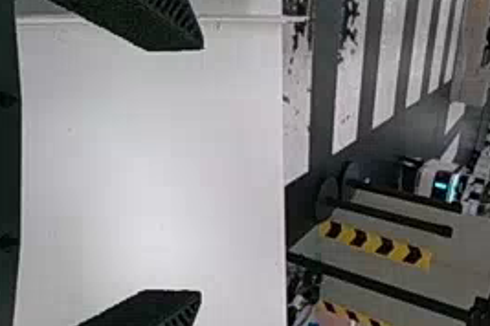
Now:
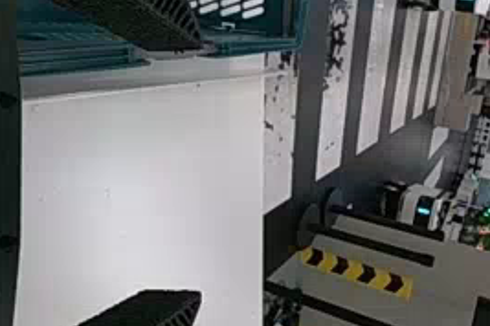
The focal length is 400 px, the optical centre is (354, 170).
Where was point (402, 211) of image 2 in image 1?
[420, 187]
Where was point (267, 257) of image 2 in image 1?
[289, 227]
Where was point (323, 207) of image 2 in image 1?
[341, 181]
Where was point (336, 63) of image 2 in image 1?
[351, 35]
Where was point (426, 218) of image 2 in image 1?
[443, 193]
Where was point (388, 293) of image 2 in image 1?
[407, 265]
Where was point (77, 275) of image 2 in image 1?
[111, 207]
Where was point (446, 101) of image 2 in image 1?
[463, 75]
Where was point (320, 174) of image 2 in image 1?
[337, 148]
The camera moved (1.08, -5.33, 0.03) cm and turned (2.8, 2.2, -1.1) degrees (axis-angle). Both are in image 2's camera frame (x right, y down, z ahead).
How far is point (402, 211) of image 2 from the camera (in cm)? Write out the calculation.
Match in image 1: (420, 187)
Lens distortion: small
Without the rotation = (420, 187) rotated by (-2.8, -2.2, 1.1) degrees = (404, 208)
Parallax in y = 208 - 211 = -3 px, too small to triangulate
Estimated depth ≈ 428.5 cm
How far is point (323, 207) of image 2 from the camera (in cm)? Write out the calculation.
Match in image 1: (341, 181)
Lens distortion: small
Without the rotation = (341, 181) rotated by (-2.8, -2.2, 1.1) degrees = (325, 200)
Parallax in y = 200 - 207 = -7 px, too small to triangulate
Estimated depth ≈ 295.7 cm
